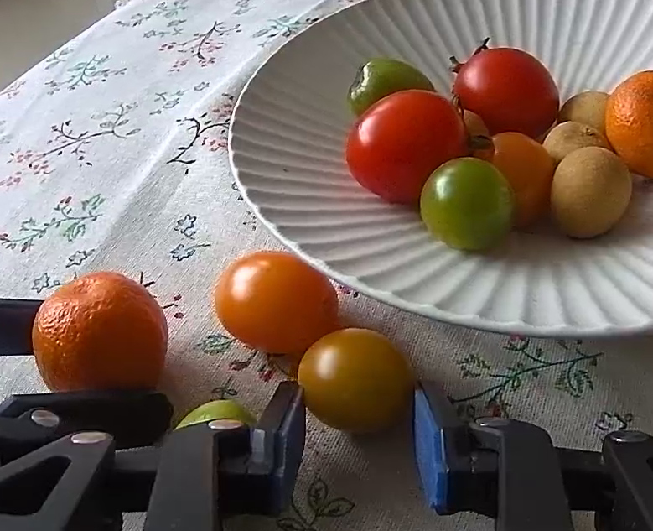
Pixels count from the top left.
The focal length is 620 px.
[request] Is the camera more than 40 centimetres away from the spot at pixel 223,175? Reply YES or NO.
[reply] NO
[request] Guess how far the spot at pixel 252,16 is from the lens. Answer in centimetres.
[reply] Its depth is about 36.9 centimetres.
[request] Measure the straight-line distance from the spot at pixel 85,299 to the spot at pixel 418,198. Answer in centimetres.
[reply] It comes to 10.5 centimetres.
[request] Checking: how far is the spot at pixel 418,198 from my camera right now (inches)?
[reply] Somewhere near 7.6 inches.
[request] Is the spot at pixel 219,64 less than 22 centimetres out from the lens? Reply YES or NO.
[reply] NO
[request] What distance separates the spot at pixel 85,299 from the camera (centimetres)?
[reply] It's 16.5 centimetres away.
